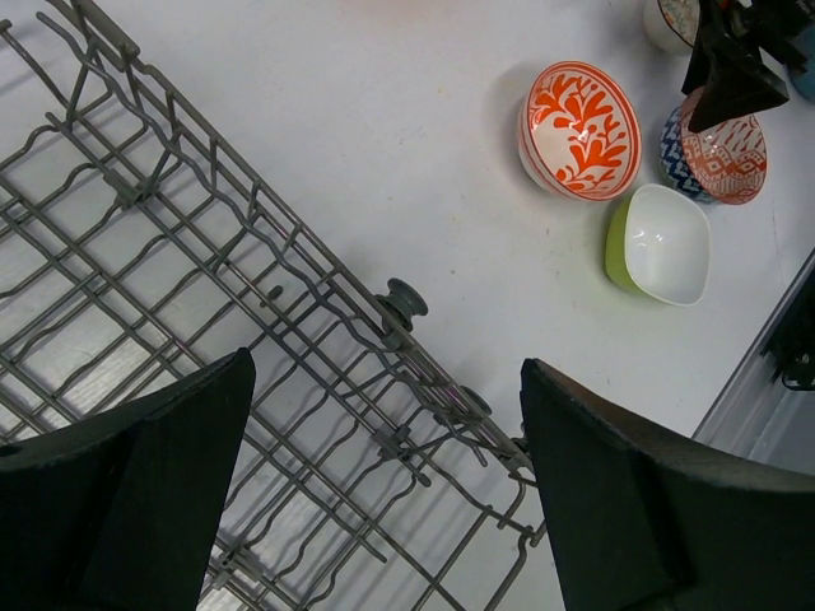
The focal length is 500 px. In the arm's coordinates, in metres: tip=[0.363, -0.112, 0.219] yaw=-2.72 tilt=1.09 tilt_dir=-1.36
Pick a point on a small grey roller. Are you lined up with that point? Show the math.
Small grey roller: at (405, 301)
Spot straight below the gripper: (287, 379)
Gap right in the image ≈ 0.050 m
Gap up in the image ≈ 0.043 m
Image right, in the arm's axes = (cos(yaw), sin(yaw)) = (cos(-2.72), sin(-2.72)) = (-0.912, -0.409)
Image up, in the arm's axes = (-sin(yaw), cos(yaw)) = (0.409, -0.912)
Move = gap right · image right + gap up · image up = 0.050 · (-0.912, -0.409) + 0.043 · (0.409, -0.912) = (-0.028, -0.060) m
Goal = tip + move = (0.363, -0.112) + (-0.028, -0.060) = (0.335, -0.172) m
Distance to move = √((-0.028)² + (-0.060)²) = 0.066 m
Lined up (within 0.02 m)? 0.066 ≥ 0.02, so no
